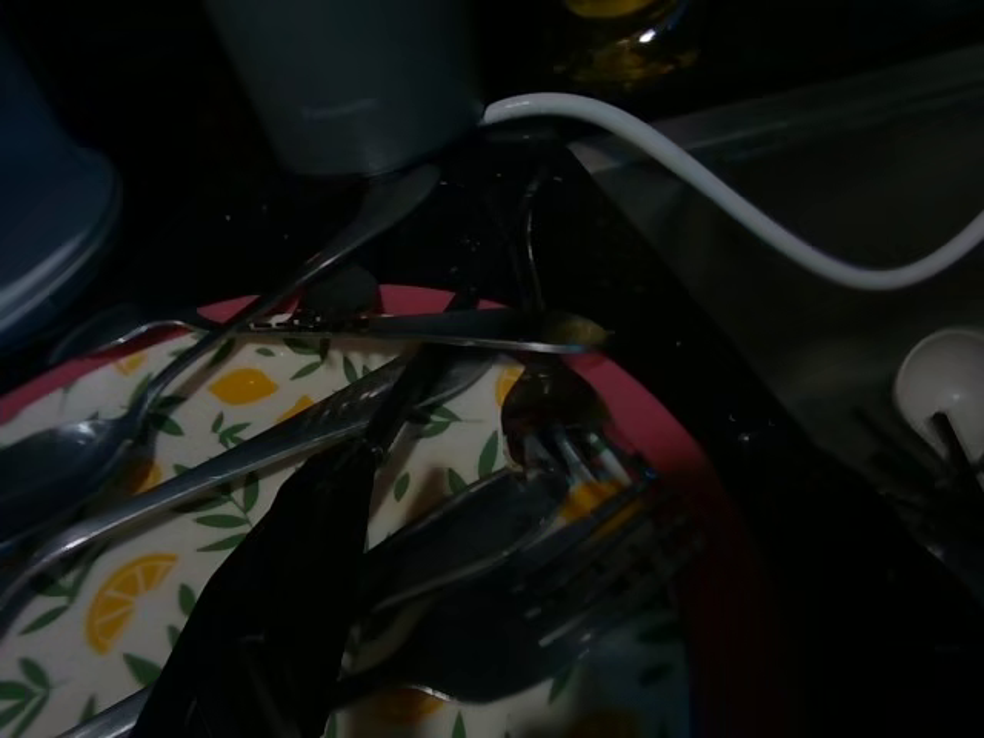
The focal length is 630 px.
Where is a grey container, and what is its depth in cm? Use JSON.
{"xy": [348, 79], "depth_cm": 25.1}
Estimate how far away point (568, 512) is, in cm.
11.6
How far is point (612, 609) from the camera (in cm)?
10.2
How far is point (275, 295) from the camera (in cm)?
16.9
